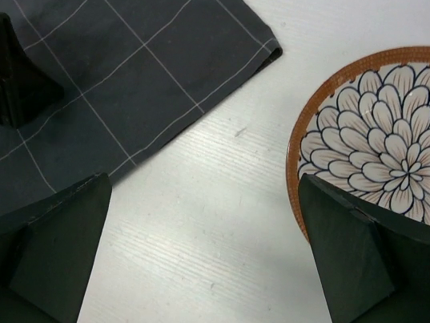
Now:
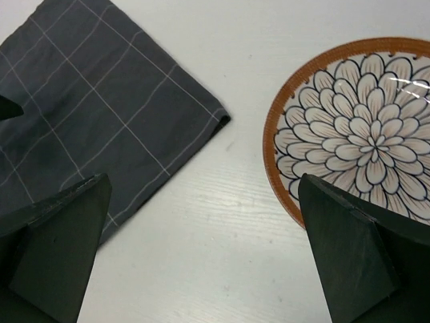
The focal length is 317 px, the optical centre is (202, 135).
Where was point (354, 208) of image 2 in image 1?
on the gripper
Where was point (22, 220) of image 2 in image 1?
on the gripper
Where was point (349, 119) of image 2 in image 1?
[386, 135]
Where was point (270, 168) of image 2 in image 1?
[290, 178]
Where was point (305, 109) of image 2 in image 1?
[340, 112]
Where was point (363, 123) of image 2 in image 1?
[400, 142]
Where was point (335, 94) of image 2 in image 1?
[377, 101]
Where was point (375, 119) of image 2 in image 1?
[416, 142]
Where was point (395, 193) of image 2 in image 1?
hidden
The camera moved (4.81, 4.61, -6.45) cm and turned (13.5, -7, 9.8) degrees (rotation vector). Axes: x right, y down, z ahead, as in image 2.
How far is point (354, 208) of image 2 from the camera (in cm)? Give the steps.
Match in image 1: it moves with the camera, so can't triangulate
Estimated depth ≈ 9.6 cm
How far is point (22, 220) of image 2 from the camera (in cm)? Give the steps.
Match in image 1: it moves with the camera, so can't triangulate
Estimated depth ≈ 8.8 cm
